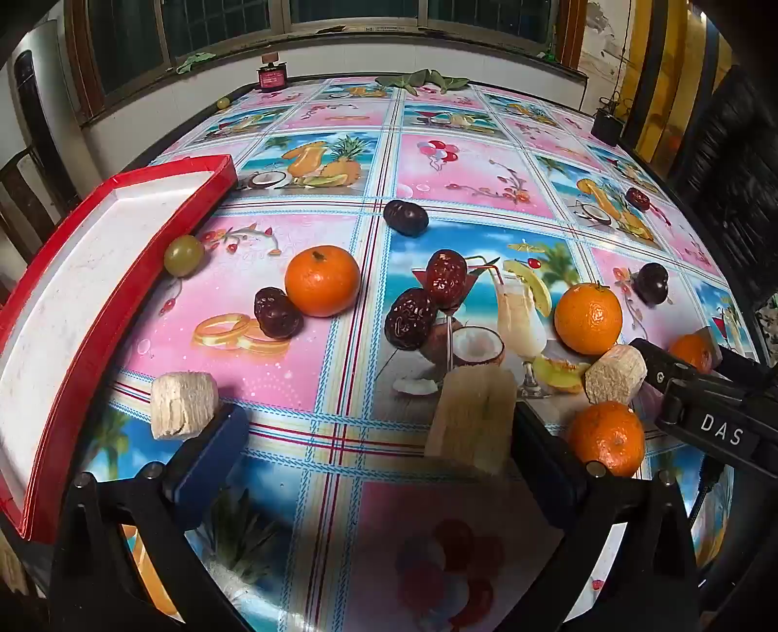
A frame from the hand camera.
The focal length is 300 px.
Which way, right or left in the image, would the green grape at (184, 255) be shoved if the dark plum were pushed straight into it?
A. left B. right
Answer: A
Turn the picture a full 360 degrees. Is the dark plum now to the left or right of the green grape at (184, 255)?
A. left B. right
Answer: B
